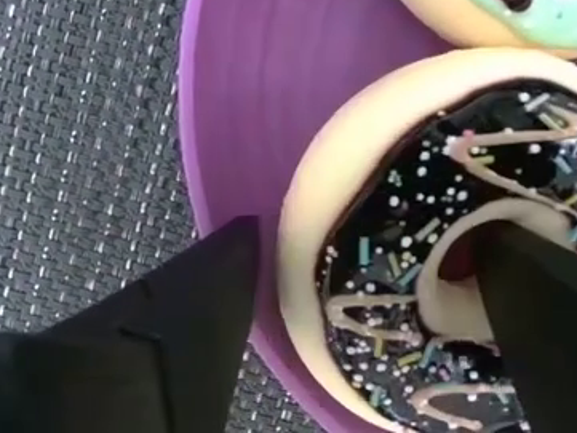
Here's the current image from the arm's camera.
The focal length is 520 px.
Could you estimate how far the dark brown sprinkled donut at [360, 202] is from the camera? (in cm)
Approx. 8.5 centimeters.

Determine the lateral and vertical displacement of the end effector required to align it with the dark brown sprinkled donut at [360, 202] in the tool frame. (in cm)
Left 0.4 centimeters, up 1.8 centimeters.

